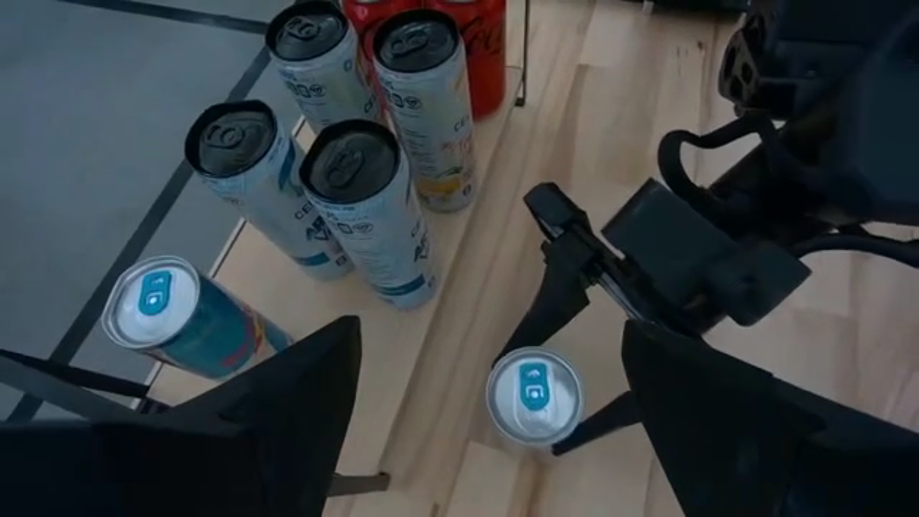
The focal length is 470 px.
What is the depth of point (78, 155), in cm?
183.5
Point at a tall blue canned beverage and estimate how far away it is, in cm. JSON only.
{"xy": [240, 151], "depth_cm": 25.6}
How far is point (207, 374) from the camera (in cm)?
28.1
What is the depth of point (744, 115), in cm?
23.4
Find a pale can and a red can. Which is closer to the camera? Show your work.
Pale can: pixel (310, 36), depth ≈ 29.4 cm
Red can: pixel (480, 62), depth ≈ 38.5 cm
Depths: 29.4 < 38.5
Closer to the camera: pale can
